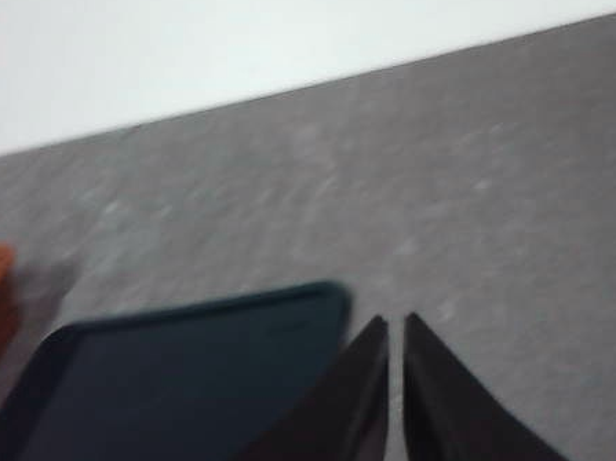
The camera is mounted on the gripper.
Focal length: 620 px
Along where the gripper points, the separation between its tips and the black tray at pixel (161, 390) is 25.4 cm.
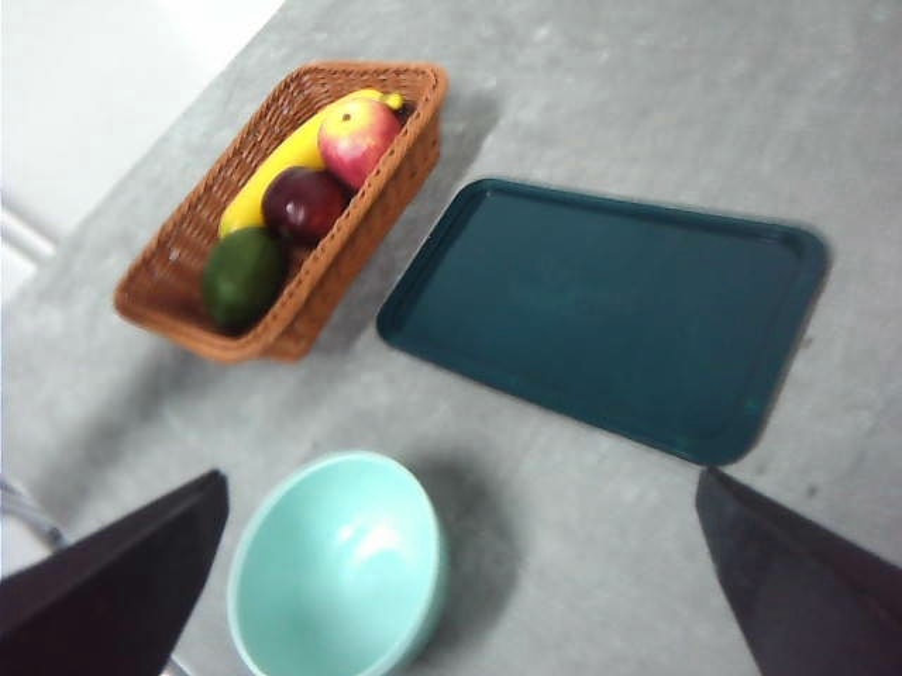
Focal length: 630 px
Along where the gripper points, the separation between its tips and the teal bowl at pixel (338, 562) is 20.2 cm.
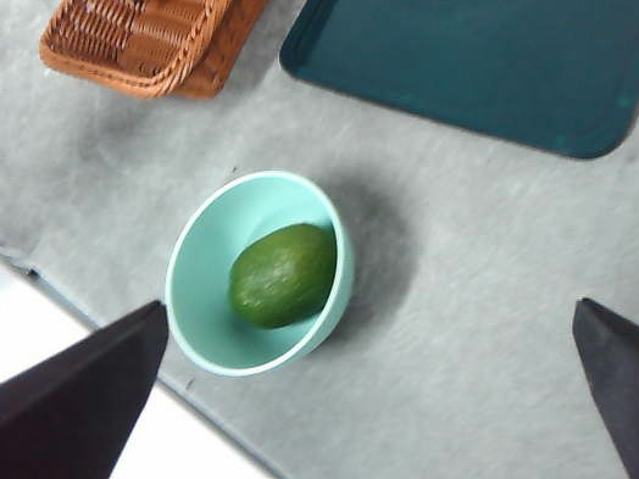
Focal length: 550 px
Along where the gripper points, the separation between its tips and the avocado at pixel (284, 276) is 18.0 cm.
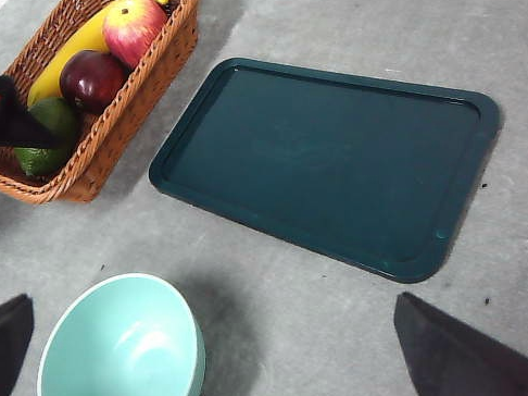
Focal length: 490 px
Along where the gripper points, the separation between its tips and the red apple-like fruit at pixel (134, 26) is 41.0 cm.
